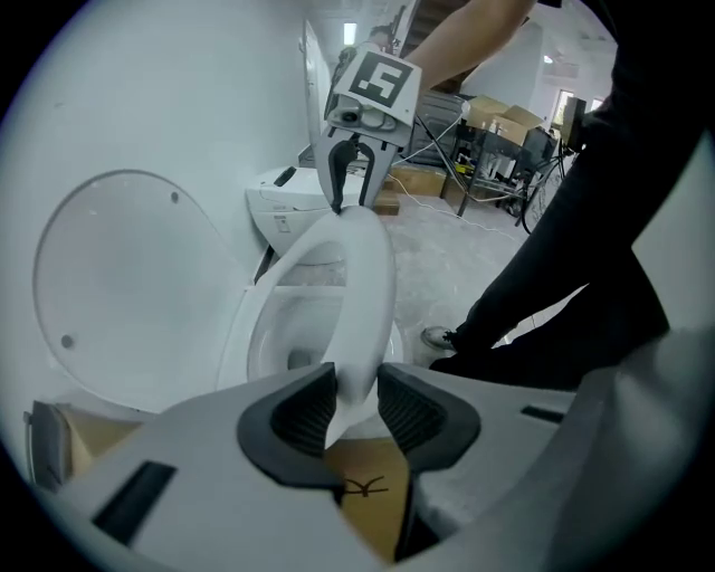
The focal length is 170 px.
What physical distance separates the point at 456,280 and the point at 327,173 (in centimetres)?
107.9

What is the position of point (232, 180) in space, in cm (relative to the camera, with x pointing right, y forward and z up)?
(-57.2, 60.1, 48.3)

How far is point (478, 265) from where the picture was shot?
1117mm

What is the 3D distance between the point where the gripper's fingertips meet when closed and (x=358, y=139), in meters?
0.256

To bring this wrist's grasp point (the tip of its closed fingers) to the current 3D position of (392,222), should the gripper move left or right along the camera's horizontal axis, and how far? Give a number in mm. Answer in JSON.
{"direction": "right", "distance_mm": 301}

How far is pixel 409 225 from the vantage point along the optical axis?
1.370 meters

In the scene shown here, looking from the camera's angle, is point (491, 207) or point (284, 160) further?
point (491, 207)

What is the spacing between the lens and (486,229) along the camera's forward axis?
142.9 centimetres

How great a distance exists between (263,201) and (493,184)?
7.165ft

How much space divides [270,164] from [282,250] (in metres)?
0.634

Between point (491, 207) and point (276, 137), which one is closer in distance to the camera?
point (276, 137)

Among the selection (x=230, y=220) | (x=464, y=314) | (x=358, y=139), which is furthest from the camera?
(x=464, y=314)

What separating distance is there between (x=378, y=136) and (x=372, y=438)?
2.940 feet

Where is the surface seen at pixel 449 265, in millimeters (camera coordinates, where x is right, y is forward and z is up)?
(658, 1100, 137)

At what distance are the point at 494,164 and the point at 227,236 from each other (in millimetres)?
2586

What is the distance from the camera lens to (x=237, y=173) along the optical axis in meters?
0.621

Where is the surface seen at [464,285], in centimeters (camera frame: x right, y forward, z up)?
(70.6, 99.6, -0.5)

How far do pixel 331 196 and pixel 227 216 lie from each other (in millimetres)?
692

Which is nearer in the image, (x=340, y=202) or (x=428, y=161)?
(x=340, y=202)

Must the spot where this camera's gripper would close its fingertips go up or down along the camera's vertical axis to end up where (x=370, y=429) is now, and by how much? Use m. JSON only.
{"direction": "down", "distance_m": 0.546}

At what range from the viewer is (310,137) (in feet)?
6.133

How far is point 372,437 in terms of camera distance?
547 millimetres

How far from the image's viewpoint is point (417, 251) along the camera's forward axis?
116.5cm

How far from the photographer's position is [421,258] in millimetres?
1128

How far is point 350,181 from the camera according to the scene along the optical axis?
2.742 feet

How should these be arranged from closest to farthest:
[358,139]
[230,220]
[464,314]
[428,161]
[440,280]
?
[358,139], [230,220], [464,314], [440,280], [428,161]

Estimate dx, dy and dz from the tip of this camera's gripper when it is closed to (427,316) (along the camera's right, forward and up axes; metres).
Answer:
(0.375, 0.754, -0.121)
